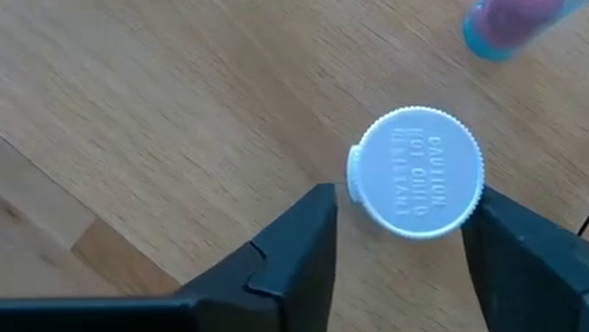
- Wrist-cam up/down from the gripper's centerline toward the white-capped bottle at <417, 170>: up
